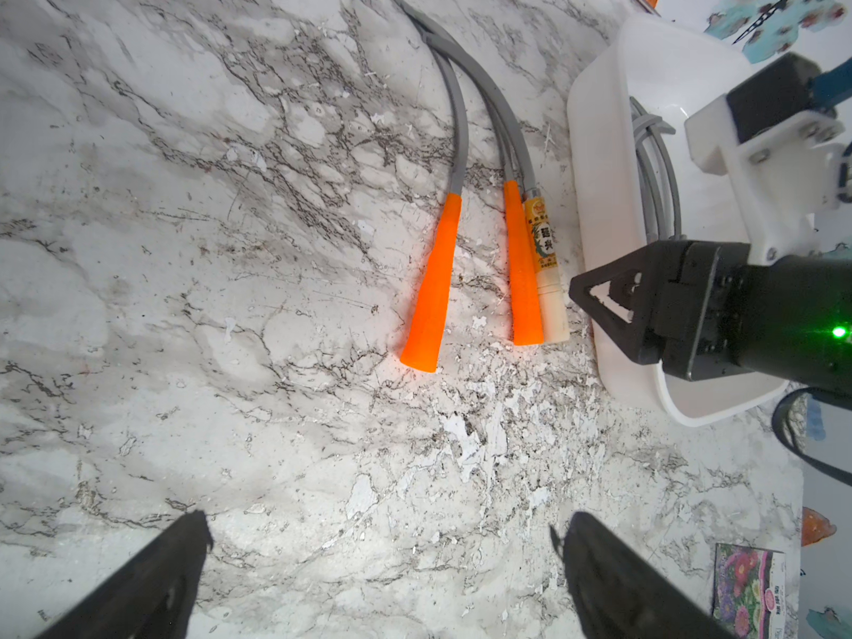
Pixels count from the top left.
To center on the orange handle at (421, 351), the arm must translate right.
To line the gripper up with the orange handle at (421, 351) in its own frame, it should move 0.034 meters to the right and 0.054 meters down.
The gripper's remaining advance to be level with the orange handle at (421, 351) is 0.176 meters.
